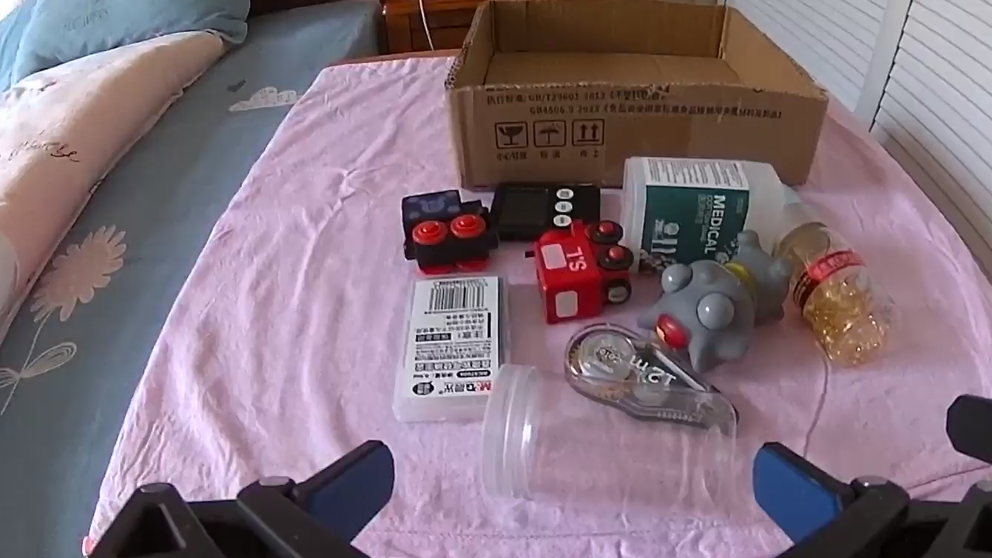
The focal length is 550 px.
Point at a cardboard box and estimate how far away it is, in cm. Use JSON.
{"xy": [566, 87], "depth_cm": 31.0}
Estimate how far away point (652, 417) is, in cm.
24.4
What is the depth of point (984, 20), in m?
0.44
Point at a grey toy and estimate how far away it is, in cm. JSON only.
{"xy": [710, 304], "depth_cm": 24.7}
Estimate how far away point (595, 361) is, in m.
0.26
